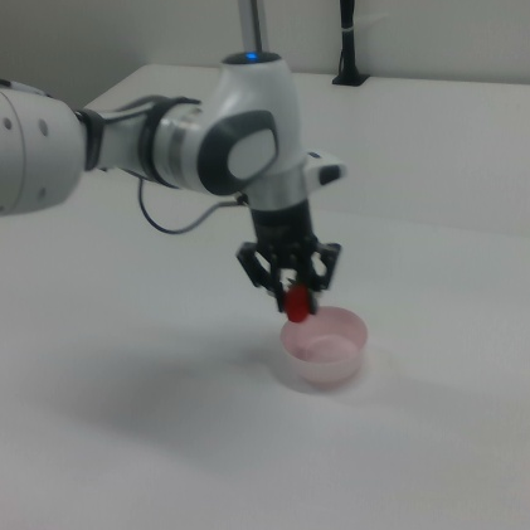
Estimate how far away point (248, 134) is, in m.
0.801
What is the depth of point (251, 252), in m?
0.998
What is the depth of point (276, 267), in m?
0.982
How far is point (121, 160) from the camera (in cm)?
85.6
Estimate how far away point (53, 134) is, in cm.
63.8
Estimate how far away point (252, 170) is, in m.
0.818
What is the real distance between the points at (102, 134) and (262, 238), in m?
0.242
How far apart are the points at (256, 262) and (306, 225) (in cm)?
10.6
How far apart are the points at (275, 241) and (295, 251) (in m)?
0.041
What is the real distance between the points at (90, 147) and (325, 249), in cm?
32.4
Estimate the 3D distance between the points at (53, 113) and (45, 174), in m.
0.053
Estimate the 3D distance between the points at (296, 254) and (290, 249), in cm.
1.2
